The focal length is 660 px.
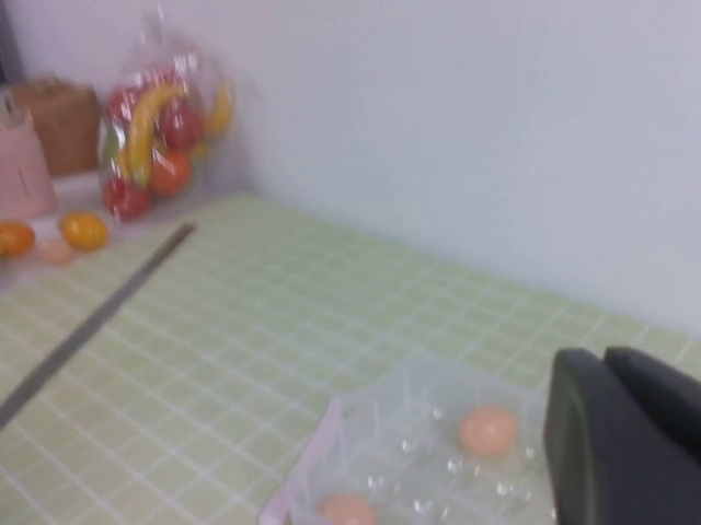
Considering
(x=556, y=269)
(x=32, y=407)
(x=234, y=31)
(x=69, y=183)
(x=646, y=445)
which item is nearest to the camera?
(x=646, y=445)

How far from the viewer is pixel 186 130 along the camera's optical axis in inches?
38.68

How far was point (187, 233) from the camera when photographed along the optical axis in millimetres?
963

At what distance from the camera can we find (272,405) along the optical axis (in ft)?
2.04

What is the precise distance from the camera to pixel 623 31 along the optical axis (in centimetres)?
61.7

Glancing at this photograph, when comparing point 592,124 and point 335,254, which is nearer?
point 592,124

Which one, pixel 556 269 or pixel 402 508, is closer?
pixel 402 508

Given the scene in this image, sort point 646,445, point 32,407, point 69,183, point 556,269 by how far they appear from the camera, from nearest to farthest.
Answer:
point 646,445, point 32,407, point 556,269, point 69,183

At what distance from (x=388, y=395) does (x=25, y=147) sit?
0.69 meters

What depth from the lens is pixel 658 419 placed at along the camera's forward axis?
0.298 ft

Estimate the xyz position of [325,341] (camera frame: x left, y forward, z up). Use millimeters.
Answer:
(17, 704, -77)

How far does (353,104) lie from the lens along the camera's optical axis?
857 mm

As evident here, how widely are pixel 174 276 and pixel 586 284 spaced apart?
50.7cm

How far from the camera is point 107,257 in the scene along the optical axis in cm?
91.1

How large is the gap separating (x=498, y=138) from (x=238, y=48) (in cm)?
41.5

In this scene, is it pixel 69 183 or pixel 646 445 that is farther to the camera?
pixel 69 183

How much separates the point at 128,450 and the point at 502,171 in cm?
49.5

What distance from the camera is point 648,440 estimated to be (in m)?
0.08

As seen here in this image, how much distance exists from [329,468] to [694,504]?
1.704 feet

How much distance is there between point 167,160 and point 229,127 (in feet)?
0.36

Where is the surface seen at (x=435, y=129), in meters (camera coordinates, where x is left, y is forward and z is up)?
(-0.112, 0.794, 0.169)

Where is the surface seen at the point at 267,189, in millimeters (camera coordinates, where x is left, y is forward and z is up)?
(116, 1033, 126)

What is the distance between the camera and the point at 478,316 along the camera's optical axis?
0.73m
